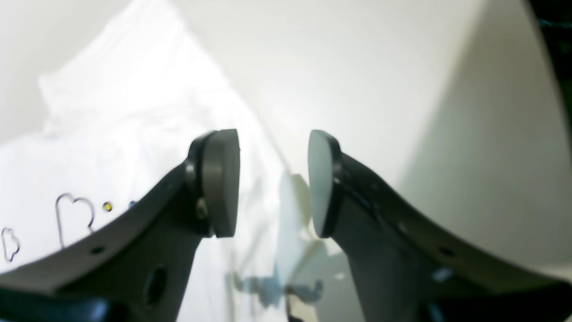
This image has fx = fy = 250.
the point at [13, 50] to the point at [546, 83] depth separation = 11.1 cm
